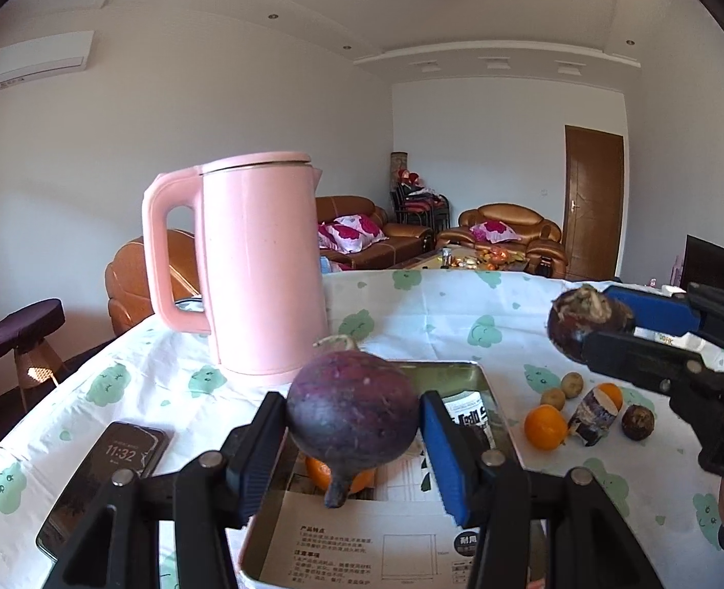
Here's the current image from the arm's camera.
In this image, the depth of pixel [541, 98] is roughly 3.14 m.
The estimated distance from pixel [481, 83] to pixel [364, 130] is 1.88 m.
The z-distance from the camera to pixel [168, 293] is 0.26 m.
